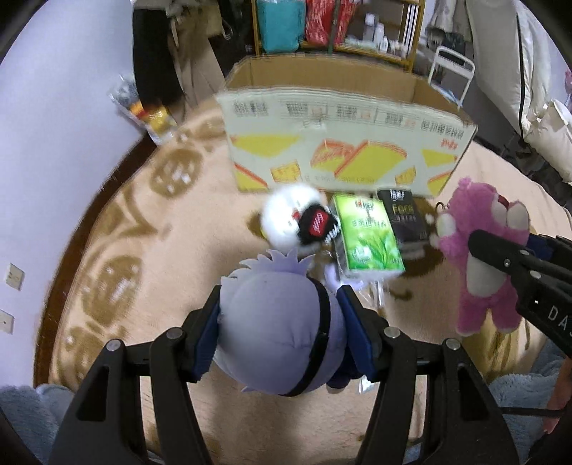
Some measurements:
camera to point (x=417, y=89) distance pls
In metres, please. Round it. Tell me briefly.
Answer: Around 0.22 m.
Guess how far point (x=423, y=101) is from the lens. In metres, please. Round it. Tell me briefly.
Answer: Somewhere near 0.22 m.
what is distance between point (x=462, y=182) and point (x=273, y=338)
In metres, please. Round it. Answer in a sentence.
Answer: The distance is about 0.16 m.
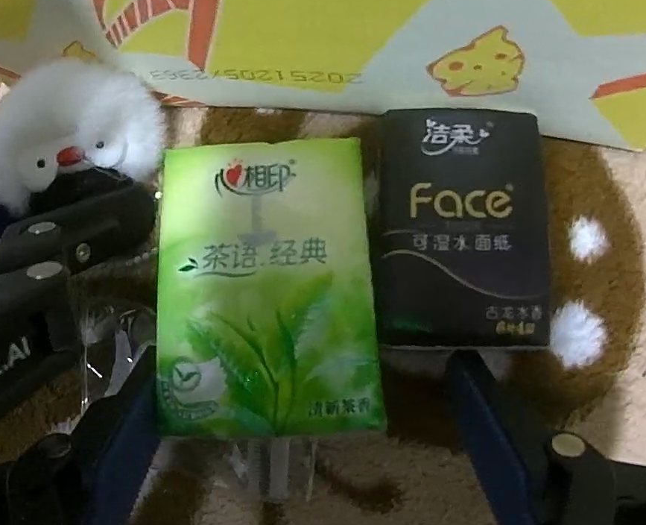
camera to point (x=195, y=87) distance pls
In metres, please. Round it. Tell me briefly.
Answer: Around 0.14 m.
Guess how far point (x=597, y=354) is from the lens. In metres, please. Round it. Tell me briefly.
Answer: Somewhere near 0.11 m.
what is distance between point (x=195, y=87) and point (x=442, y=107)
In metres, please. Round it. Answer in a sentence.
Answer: The distance is about 0.08 m.
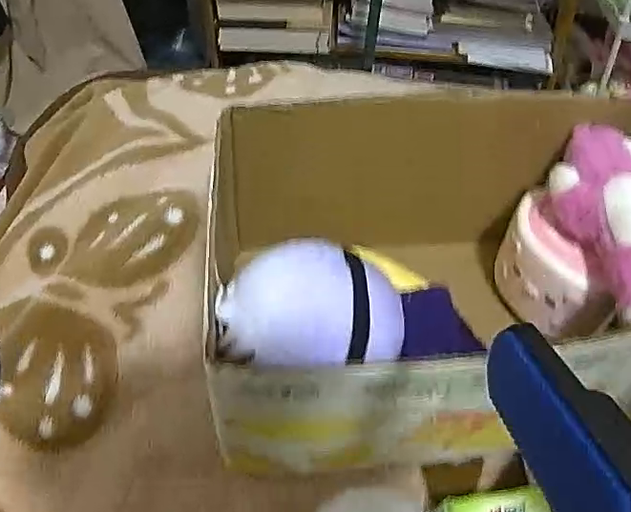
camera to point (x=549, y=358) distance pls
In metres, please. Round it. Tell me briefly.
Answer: Around 0.10 m.
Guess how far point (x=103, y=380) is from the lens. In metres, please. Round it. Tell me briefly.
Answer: Somewhere near 0.31 m.
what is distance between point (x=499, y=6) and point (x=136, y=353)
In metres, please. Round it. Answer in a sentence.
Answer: The distance is about 0.95 m.
